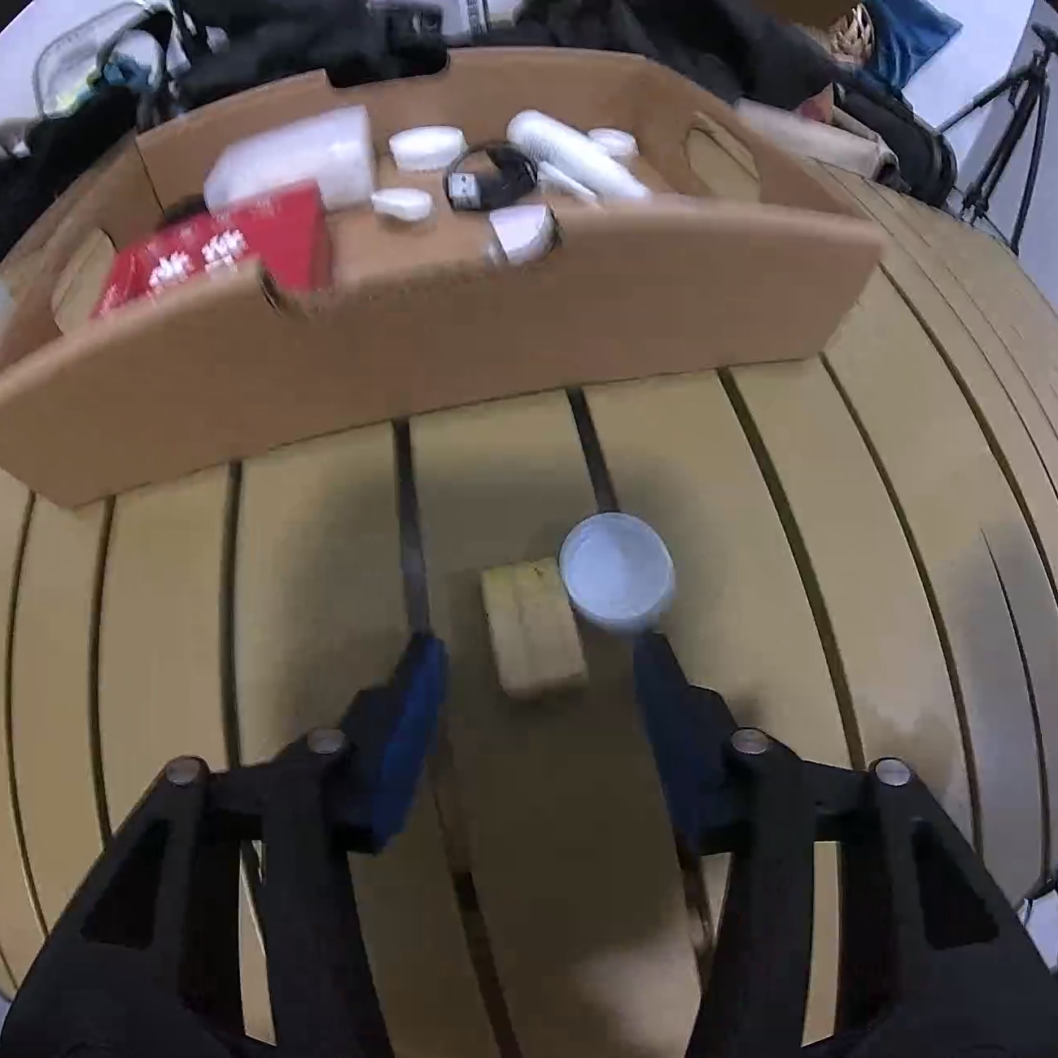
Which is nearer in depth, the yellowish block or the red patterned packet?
the yellowish block
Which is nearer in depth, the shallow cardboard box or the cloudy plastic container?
the shallow cardboard box
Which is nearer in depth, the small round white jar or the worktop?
the small round white jar
